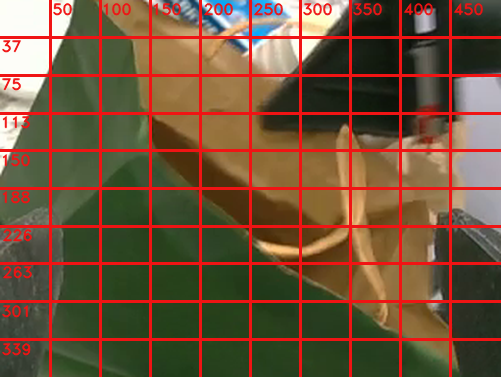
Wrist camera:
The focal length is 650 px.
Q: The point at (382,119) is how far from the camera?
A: 0.327 metres
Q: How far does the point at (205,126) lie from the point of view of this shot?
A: 0.348 metres
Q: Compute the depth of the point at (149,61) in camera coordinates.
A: 0.330 metres
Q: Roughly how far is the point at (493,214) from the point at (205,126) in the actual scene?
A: 0.639 metres
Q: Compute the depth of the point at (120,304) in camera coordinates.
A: 0.327 metres
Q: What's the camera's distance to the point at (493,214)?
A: 0.876 metres
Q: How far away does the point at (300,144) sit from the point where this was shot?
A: 0.356 metres
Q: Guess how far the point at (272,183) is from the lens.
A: 0.355 metres
